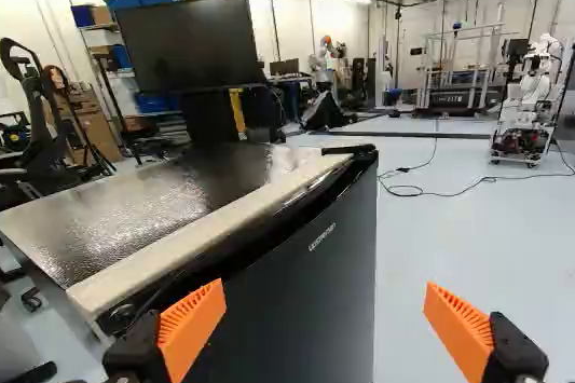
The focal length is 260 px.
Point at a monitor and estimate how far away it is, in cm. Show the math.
Pixel: (188, 45)
Opposite edges: (128, 53), (254, 39)
Size in pixels = sqrt((254 - 128)**2 + (53 - 39)**2) = 127 px
Real size ~ 158.5 cm
Distance = focal length * real size / size in pixels = 260 * 158.5 / 127 = 324.5 cm
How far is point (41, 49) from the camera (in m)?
3.62
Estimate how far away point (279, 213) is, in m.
0.30
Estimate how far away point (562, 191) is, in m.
2.13
